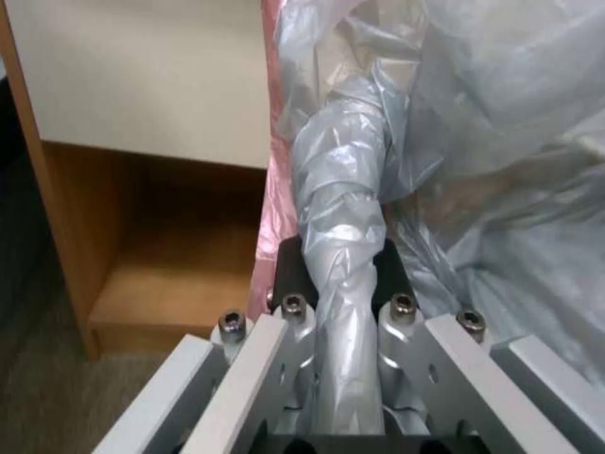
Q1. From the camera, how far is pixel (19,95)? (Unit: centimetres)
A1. about 27.6 cm

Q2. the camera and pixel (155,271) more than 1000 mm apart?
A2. no

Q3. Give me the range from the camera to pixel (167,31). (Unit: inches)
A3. about 10.4 in

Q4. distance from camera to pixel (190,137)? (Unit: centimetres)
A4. about 30.9 cm

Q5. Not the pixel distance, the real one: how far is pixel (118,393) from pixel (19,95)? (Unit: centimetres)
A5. about 31.3 cm

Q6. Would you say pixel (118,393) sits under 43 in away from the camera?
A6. yes

